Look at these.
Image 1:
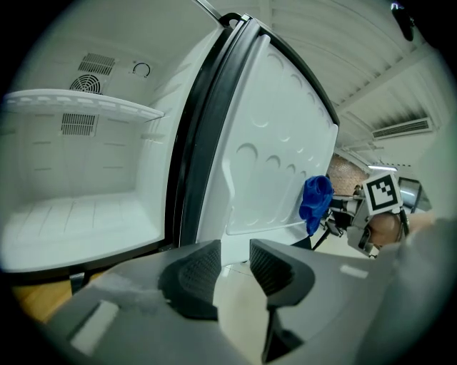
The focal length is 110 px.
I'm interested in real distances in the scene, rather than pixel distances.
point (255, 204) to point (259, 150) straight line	104 millimeters
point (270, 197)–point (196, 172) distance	162 millimeters
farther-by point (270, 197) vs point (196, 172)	94 millimeters
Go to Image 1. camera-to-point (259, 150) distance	167 millimeters
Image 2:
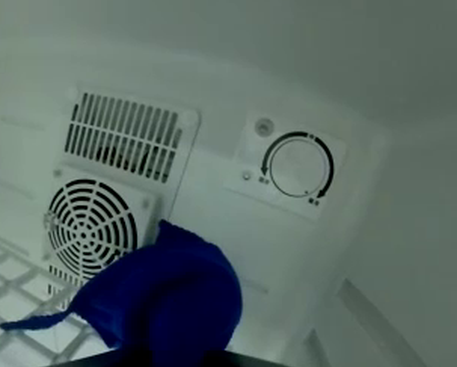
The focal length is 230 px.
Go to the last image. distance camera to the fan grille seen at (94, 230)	141 millimeters
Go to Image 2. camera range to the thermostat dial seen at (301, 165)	149 millimeters
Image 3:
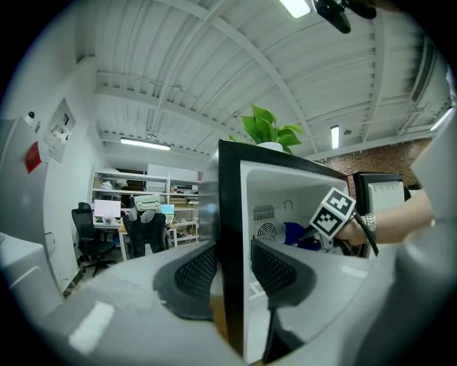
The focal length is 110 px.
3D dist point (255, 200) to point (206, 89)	2004 millimeters
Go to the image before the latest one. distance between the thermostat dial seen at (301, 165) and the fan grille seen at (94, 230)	147 millimeters
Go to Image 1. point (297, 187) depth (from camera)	258 millimeters
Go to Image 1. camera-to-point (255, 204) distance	210 millimeters
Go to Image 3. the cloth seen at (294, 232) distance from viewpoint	307 millimeters
